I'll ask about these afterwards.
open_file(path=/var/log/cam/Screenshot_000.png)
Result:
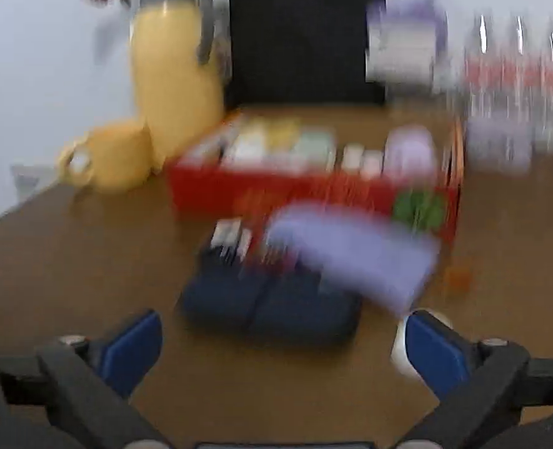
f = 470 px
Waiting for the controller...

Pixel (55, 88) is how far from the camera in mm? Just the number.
1114
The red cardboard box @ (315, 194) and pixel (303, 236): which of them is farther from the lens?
red cardboard box @ (315, 194)
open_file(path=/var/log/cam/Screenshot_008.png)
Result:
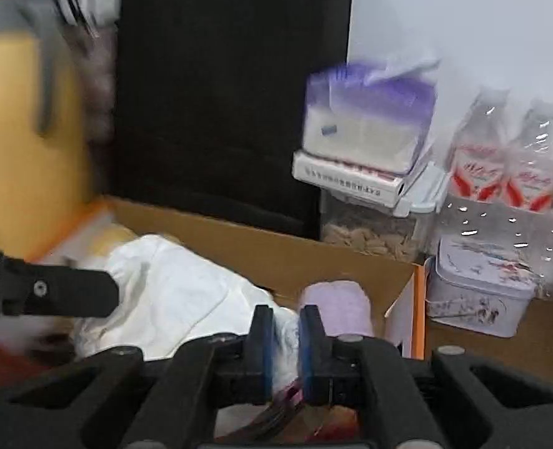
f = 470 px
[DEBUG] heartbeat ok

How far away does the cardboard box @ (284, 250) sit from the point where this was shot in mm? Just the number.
431
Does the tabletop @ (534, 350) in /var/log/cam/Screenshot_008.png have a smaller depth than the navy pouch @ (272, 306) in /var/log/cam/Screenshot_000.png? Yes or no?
No.
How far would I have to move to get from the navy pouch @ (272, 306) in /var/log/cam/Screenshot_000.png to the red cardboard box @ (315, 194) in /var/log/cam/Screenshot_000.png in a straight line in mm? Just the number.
168
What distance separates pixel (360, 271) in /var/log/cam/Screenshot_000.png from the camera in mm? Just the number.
372
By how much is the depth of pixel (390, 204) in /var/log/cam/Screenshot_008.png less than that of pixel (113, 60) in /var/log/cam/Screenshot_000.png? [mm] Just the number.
616
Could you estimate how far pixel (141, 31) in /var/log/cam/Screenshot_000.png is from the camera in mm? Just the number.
615
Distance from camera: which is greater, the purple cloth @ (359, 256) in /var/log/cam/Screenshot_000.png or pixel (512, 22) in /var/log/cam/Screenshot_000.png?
pixel (512, 22) in /var/log/cam/Screenshot_000.png
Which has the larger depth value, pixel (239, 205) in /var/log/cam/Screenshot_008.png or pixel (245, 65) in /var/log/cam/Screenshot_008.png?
pixel (239, 205) in /var/log/cam/Screenshot_008.png
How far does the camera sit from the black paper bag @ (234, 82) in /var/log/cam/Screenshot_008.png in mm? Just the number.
439
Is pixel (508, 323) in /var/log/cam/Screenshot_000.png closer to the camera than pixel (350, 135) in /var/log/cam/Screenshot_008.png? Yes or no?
Yes.
